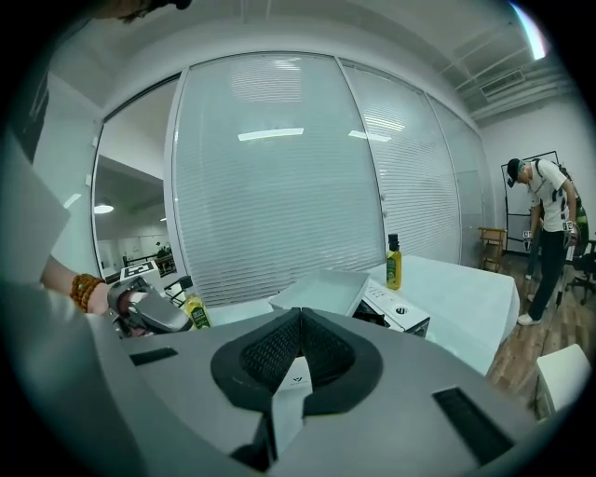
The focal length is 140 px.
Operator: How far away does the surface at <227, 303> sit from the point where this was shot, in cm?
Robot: 60.9 centimeters
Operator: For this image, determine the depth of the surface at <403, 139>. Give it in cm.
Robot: 69.2 centimeters
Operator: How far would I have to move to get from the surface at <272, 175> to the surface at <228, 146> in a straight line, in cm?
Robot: 26.3 centimeters
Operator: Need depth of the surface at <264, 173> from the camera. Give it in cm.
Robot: 59.0 centimeters
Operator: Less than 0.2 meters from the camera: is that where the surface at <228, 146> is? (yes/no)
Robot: No
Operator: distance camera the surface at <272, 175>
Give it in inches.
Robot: 23.5 inches
